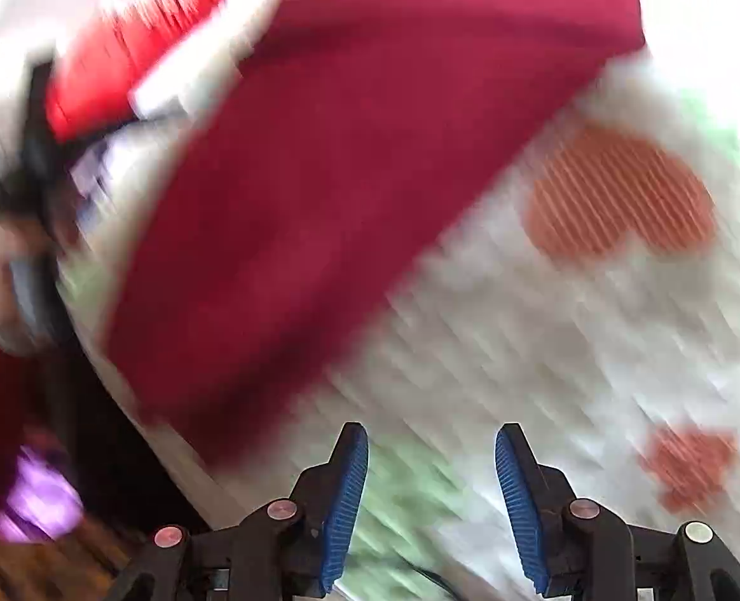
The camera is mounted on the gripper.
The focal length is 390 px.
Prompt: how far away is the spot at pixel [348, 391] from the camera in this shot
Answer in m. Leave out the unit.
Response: 0.185

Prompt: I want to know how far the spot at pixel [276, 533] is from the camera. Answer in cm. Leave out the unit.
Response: 6.6

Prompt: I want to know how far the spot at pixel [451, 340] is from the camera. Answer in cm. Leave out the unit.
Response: 17.1

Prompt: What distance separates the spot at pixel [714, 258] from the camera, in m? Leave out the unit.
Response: 0.122

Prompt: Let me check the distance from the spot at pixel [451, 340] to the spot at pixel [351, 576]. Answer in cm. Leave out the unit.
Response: 12.4

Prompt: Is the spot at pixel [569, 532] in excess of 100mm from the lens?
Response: No.

